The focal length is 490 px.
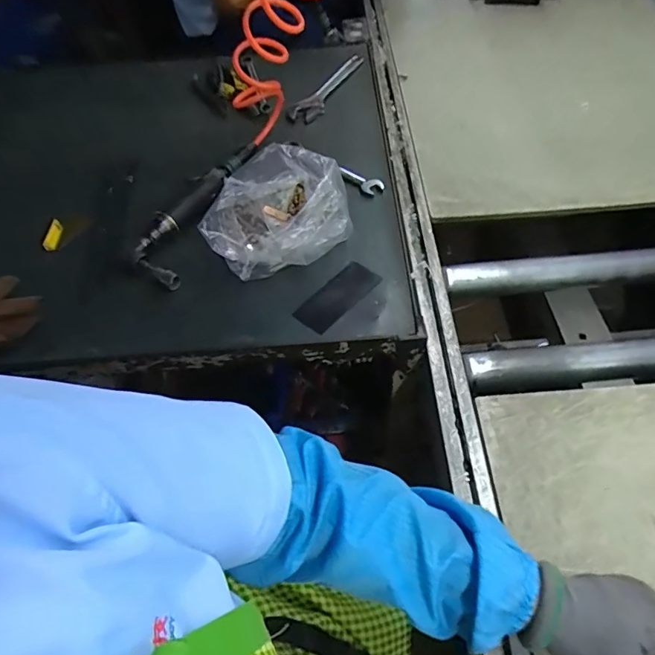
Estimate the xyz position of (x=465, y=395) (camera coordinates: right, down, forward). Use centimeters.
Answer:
(15.8, 7.8, 55.8)

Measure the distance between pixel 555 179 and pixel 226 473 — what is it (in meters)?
0.69

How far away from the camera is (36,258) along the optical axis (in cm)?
74.8

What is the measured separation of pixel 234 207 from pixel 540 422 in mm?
472

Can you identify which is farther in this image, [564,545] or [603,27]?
[603,27]

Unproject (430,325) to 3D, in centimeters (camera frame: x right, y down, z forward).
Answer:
(12.9, -0.3, 61.2)

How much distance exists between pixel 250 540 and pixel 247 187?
508 mm

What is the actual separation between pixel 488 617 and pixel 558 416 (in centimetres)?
26.0

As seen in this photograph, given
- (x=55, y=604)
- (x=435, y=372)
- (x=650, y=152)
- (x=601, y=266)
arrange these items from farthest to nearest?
(x=650, y=152) > (x=601, y=266) > (x=435, y=372) > (x=55, y=604)

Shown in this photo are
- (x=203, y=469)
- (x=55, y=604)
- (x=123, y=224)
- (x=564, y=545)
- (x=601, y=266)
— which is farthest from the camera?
(x=123, y=224)

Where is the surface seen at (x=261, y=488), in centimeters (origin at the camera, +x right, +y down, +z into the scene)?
(-4.3, 10.5, 31.8)

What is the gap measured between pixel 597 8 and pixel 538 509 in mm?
1091

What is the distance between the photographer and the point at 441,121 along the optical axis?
2.798ft

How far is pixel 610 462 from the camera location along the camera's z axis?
496mm

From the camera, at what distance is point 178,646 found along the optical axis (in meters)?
0.19

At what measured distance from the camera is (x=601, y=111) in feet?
2.68

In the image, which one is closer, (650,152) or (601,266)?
(601,266)

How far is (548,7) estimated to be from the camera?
106.9 cm

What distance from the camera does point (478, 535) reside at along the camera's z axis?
360 mm

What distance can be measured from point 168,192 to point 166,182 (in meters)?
0.02

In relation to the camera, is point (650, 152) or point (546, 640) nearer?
point (546, 640)

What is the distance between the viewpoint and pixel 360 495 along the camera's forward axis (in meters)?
0.37

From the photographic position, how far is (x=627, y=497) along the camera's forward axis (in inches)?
18.71
